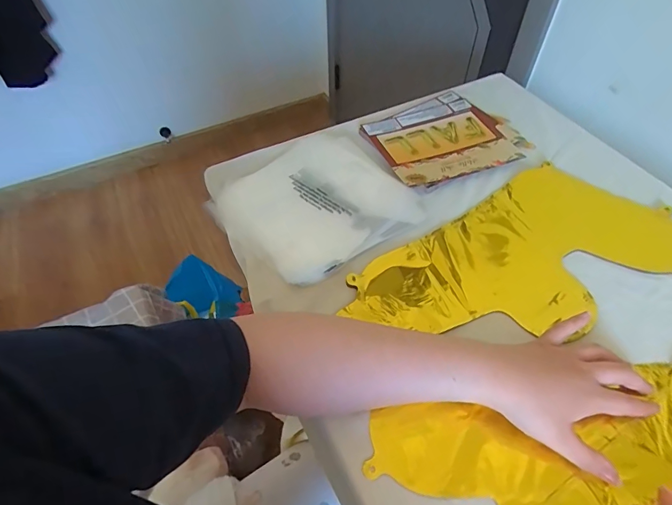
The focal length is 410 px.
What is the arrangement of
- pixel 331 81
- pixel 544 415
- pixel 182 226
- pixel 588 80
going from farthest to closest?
pixel 331 81
pixel 182 226
pixel 588 80
pixel 544 415

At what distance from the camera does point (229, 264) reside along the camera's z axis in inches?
63.67

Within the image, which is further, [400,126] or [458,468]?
[400,126]

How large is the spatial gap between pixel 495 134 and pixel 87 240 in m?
1.558

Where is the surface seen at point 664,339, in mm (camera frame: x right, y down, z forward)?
(343, 91, 427)

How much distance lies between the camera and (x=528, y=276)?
1.578 ft

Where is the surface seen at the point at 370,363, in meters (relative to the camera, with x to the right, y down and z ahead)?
(0.030, 0.097, 0.358)

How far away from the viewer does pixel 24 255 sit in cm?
159.1

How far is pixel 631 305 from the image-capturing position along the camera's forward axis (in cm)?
45.1

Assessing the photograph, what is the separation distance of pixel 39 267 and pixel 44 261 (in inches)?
1.55

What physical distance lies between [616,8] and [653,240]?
63.8cm

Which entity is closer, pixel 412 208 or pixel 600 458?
pixel 600 458

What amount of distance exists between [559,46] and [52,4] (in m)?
1.347

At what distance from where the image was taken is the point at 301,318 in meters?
0.380

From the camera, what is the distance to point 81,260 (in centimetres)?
161.1

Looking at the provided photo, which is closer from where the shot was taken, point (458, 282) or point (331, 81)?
point (458, 282)

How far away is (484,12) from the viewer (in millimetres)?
1002

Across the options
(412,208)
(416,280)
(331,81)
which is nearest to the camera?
(416,280)

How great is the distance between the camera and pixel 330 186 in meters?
0.579

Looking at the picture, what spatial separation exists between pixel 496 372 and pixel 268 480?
344 millimetres

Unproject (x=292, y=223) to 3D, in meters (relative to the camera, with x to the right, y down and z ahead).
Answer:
(-0.058, -0.038, 0.539)

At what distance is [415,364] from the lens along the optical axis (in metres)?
0.357

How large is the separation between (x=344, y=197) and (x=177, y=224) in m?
1.172
